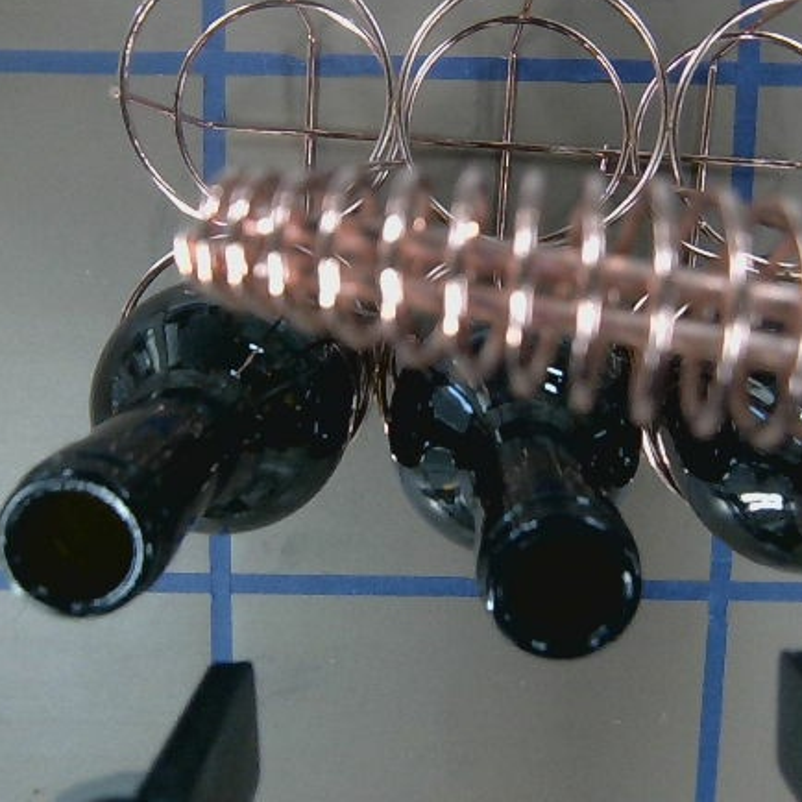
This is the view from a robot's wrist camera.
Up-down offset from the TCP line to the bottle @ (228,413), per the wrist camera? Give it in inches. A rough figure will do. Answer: up by 2 in
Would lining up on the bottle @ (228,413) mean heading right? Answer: no
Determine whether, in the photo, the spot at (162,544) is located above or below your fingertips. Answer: above
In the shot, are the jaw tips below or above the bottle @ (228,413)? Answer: below
